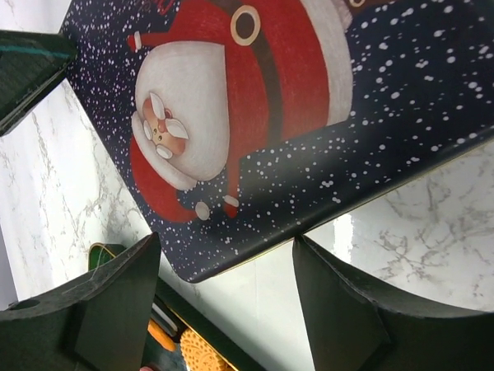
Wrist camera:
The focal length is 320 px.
hmm, the orange cookie seen at 206,363... left of my hand or right? Format: JSON
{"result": "left"}
Tell me how far into the scene the orange cookie seen at 206,363 sits, measured from the camera. Answer in m. Format: JSON
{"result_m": 0.259}
